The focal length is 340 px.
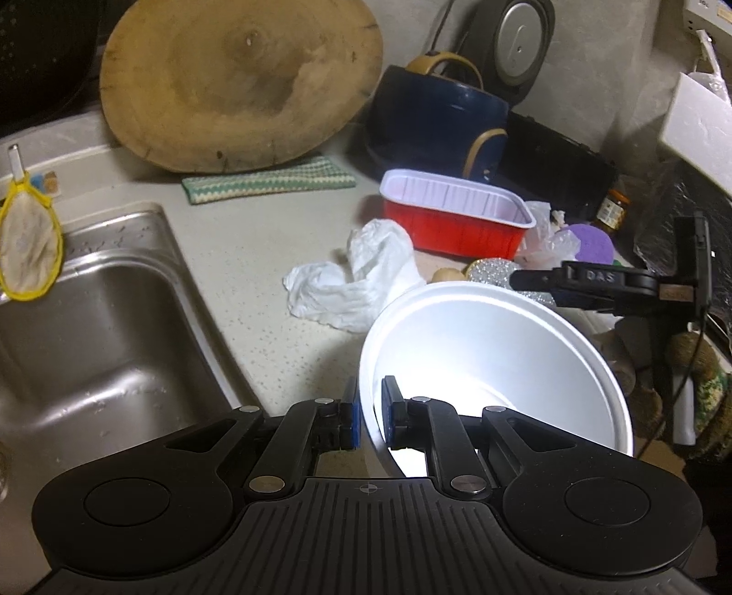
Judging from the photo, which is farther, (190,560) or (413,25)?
(413,25)

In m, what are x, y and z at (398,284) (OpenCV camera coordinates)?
(0.026, -0.017, 0.279)

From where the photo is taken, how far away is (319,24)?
14.10 inches

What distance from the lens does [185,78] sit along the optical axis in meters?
0.312

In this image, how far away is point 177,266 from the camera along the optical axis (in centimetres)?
30.2

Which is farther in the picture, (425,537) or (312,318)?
(312,318)

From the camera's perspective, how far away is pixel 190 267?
0.914 feet

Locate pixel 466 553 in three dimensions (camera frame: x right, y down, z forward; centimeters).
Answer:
(1.6, 3.9, 4.3)

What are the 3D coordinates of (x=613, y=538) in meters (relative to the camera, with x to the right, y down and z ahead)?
(0.043, 0.040, 0.038)

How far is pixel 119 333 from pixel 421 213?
367mm

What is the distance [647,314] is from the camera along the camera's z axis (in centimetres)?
21.2

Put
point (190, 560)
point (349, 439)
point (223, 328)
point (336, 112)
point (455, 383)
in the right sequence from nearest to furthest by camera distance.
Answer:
point (190, 560) → point (349, 439) → point (455, 383) → point (223, 328) → point (336, 112)

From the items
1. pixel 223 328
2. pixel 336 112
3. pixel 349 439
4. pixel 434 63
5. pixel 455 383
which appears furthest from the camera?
pixel 336 112

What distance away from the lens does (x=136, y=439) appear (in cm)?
32.4

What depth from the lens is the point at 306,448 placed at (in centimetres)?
7.5

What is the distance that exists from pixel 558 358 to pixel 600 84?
84.9 centimetres

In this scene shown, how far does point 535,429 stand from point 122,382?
449mm

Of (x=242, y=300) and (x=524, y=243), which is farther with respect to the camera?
(x=524, y=243)

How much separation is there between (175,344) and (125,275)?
94 mm

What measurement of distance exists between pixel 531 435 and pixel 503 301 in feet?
0.421

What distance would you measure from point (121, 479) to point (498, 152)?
0.546 meters

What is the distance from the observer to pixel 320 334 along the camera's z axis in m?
0.259

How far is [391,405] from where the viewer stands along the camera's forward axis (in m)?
0.112
